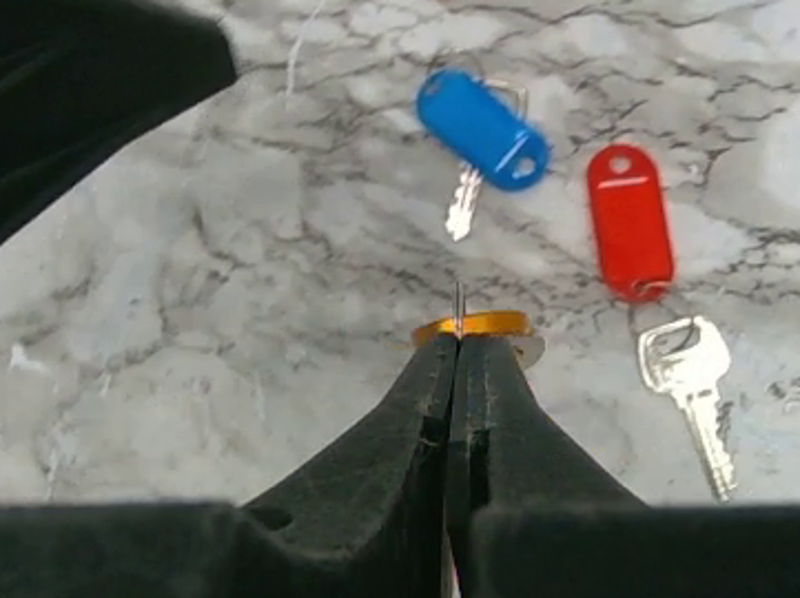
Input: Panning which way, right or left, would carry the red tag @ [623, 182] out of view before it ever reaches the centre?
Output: left
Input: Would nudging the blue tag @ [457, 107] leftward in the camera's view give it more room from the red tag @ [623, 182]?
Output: yes
